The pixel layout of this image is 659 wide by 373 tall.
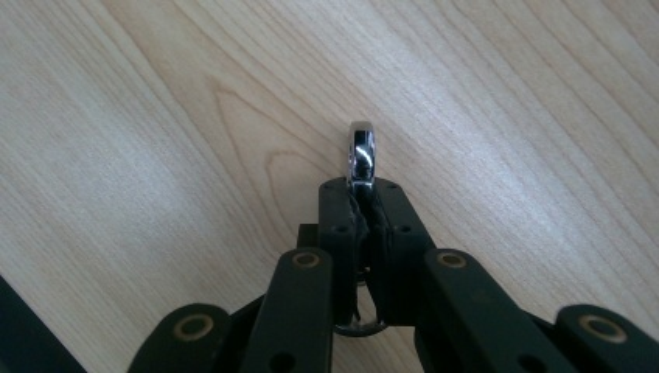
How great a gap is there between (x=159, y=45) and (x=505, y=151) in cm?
11.9

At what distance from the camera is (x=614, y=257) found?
0.110 m

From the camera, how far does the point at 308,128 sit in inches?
4.38

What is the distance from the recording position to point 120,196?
114mm

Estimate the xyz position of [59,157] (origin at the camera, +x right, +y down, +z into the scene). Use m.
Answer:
(-0.092, -0.010, 0.114)

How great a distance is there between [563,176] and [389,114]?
0.060 metres

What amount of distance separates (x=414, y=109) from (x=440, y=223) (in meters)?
0.038

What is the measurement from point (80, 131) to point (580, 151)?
0.166 meters

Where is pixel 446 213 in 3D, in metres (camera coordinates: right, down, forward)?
(0.039, 0.009, 0.111)

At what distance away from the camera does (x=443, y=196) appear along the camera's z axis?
111 mm

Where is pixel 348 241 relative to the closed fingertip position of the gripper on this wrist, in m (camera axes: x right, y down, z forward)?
(-0.004, 0.006, -0.038)

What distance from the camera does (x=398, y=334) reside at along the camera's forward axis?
0.109 metres

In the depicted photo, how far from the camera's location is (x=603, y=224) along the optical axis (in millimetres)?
110

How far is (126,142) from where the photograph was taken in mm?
113

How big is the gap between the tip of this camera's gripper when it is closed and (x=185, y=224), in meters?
0.058

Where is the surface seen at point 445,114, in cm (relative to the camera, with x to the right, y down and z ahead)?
(3.8, -2.3, 11.0)

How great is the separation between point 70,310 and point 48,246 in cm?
2.3

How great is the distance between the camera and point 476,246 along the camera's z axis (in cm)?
11.2

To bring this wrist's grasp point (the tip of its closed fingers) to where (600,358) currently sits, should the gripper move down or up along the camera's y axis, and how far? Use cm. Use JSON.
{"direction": "down", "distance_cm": 1.8}

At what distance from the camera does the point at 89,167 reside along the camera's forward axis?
0.114 meters

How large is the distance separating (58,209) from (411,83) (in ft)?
0.416

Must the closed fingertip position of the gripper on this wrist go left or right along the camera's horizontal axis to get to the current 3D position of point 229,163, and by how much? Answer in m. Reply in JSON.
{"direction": "left", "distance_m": 0.042}
